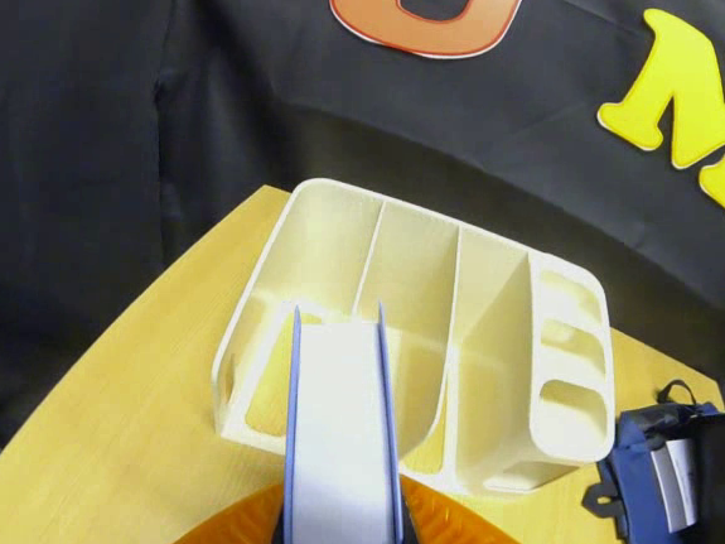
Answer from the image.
Query: Please report the distance between the lens and the worktop at 102,465. Answer in centimetres. Format: JSON
Result: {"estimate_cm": 26.9}
Query: Quick one: depth of the upright book at 342,489? Answer in centimetres. Format: JSON
Result: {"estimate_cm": 10.8}
Query: Give the depth of pixel 431,35 relative to the camera. Answer in centimetres. Format: JSON
Result: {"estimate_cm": 50.2}
